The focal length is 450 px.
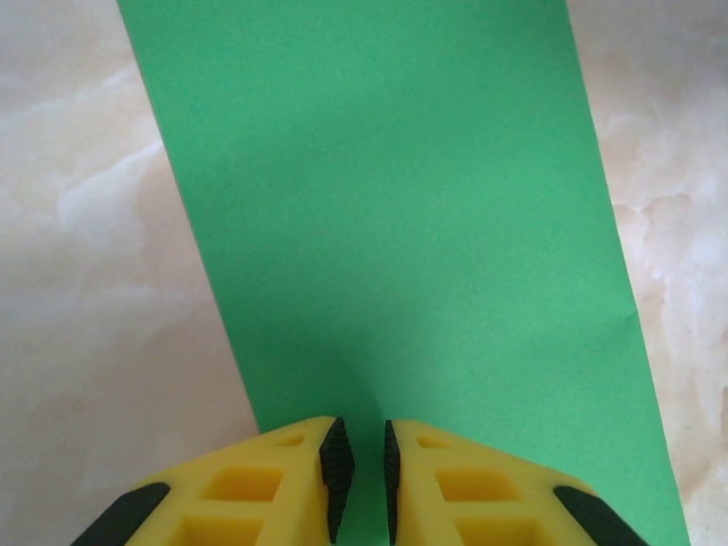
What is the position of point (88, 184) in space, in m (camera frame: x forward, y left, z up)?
(0.076, 0.046, 0.016)

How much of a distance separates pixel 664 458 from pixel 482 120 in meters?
0.11

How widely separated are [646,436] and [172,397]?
12.5 cm

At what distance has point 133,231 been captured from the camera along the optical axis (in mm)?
78

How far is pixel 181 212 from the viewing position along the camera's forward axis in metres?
0.08

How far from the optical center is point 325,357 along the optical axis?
91mm

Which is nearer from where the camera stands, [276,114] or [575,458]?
[276,114]

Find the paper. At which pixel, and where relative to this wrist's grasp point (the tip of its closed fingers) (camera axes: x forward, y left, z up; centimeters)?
(388,226), offset (0.1, -0.6, 4.5)

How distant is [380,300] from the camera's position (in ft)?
0.31

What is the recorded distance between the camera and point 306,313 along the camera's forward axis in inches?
3.52

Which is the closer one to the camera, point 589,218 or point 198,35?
point 198,35

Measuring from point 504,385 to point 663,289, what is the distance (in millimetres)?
58

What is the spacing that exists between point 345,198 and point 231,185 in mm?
22

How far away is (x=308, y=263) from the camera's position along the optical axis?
89 millimetres

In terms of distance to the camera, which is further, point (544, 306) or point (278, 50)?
point (544, 306)

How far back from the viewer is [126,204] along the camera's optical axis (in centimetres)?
7.8

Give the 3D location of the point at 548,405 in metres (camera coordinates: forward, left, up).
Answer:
(0.112, -0.048, -0.032)

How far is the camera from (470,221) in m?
0.10
